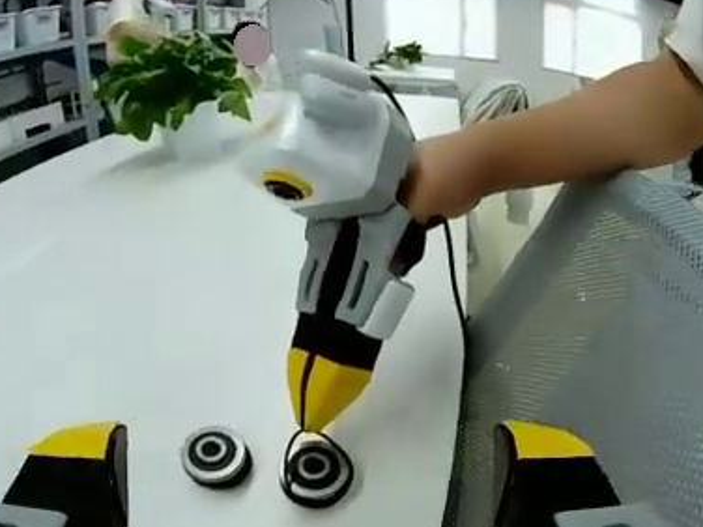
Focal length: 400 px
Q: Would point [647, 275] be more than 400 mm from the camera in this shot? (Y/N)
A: N.
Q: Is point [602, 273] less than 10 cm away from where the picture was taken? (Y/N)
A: N.
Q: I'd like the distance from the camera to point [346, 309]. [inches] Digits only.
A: 8.1
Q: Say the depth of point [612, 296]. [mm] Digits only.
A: 210
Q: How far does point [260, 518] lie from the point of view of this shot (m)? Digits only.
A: 0.196
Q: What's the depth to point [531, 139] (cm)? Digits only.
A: 23.9
